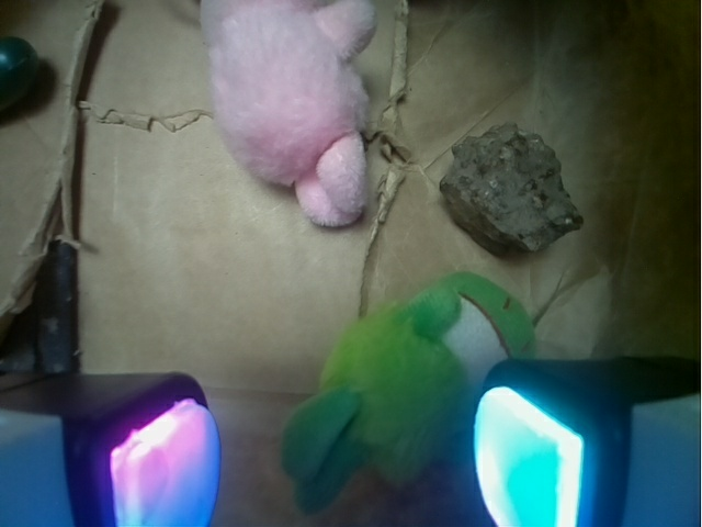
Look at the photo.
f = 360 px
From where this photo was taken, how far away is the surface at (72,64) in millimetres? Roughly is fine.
114
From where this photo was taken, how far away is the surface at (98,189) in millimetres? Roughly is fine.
118
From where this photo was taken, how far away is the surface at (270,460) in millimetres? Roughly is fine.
121
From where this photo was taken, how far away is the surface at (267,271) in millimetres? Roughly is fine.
118
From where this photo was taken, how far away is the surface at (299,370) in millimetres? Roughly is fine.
120
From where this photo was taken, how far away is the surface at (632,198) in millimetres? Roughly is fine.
101
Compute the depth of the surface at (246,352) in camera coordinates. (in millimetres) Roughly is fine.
119
